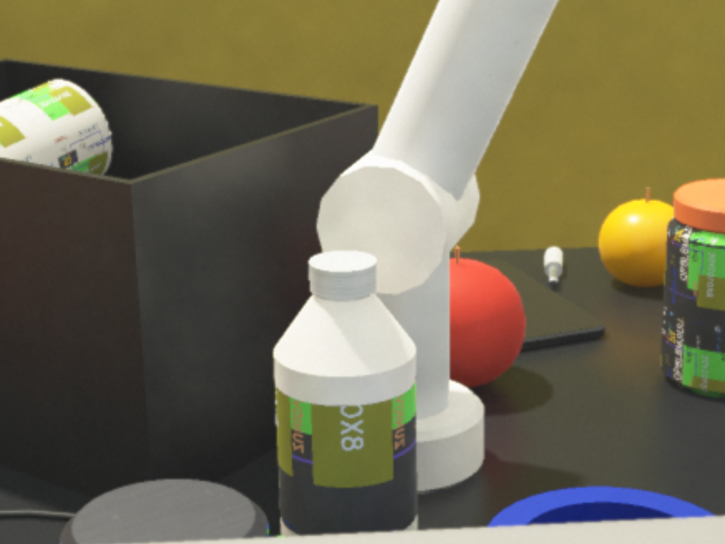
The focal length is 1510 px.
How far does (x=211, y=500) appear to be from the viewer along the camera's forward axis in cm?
49.0

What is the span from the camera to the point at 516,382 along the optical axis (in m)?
0.899

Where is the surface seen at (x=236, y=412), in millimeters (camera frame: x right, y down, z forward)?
(-65, 73, 781)

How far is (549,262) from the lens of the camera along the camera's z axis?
42.53 inches

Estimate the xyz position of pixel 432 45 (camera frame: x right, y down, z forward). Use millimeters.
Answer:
(32, -105, 704)

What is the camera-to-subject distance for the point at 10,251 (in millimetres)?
748

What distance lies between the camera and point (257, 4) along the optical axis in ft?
4.085

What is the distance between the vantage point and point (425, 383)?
2.487 ft

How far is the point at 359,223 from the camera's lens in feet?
2.372

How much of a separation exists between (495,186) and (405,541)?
3.478ft

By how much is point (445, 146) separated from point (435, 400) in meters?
0.135

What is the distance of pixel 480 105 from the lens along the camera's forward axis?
704mm

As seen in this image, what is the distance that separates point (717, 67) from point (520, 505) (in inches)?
29.10

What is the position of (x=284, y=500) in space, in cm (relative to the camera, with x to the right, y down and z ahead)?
(-3.6, 10.5, 69.4)

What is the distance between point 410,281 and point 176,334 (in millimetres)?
117

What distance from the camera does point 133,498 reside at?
1.613ft
